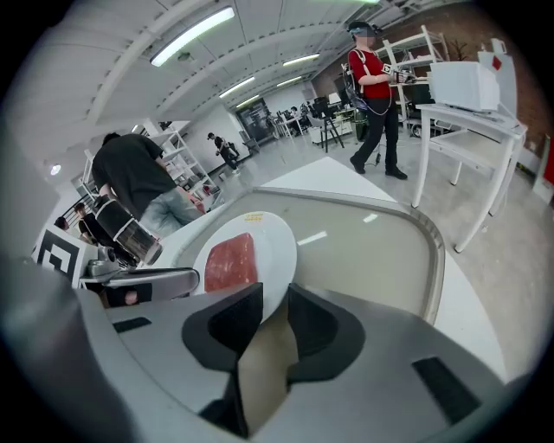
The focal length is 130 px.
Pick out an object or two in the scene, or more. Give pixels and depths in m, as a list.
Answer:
- meat (230,261): 0.131 m
- plate (274,247): 0.133 m

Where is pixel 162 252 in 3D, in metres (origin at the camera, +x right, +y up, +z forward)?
(-0.363, -0.105, 0.332)

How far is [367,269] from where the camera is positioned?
3.69 inches

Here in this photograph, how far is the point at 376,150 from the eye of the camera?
5.453ft

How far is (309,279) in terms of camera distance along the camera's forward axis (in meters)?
0.111

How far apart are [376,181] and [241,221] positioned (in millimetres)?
1669

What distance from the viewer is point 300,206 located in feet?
0.634

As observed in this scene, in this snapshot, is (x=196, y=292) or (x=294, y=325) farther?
(x=196, y=292)

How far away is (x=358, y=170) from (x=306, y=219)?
5.836 feet

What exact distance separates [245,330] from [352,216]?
0.497 ft

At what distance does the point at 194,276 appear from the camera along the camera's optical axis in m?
0.137

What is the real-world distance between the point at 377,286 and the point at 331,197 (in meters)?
0.123

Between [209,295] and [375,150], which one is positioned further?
[375,150]

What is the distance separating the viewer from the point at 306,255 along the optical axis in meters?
0.131

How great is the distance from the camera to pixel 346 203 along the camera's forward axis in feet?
0.516

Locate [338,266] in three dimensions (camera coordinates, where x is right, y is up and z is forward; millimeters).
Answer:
(56, -43, 107)

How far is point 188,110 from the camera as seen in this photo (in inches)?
120.69
